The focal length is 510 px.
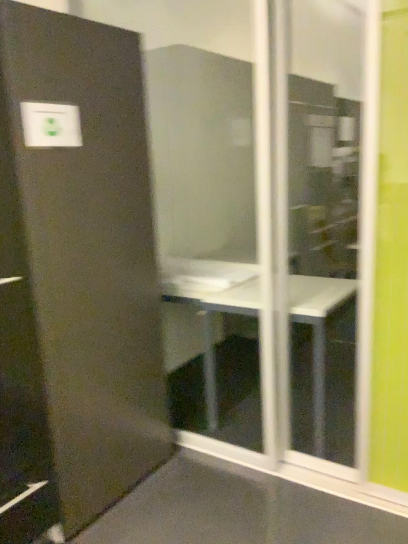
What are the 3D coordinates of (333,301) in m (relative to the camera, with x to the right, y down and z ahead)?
(0.59, 0.13, 2.32)

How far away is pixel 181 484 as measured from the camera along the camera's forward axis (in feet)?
7.25

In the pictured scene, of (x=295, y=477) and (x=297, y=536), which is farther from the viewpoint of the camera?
(x=295, y=477)

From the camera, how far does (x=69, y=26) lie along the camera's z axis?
1757mm

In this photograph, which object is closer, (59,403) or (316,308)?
(59,403)

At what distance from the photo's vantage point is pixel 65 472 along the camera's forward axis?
5.95ft

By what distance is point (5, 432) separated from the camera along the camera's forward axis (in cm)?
170

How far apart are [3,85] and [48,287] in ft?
2.14

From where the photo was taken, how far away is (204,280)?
2.72 meters

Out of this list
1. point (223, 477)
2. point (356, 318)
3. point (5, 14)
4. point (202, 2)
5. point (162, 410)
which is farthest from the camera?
point (202, 2)

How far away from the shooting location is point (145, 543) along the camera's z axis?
1880 mm

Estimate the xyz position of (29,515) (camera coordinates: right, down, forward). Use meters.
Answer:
(-0.62, 0.86, 1.79)

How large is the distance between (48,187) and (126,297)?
1.97 feet

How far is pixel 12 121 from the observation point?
61.3 inches

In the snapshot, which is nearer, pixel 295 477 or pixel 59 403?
pixel 59 403

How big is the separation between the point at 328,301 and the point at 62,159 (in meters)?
1.29

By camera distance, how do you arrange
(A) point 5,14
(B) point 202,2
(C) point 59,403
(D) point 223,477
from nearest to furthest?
(A) point 5,14 < (C) point 59,403 < (D) point 223,477 < (B) point 202,2

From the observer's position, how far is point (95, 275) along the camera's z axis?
6.30ft

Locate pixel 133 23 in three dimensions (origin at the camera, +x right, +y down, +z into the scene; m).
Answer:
(-0.38, -1.33, 2.71)

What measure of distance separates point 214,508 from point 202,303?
912 mm

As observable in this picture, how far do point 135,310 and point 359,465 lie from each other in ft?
3.70

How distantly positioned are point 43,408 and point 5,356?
27 cm

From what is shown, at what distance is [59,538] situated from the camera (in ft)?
5.91
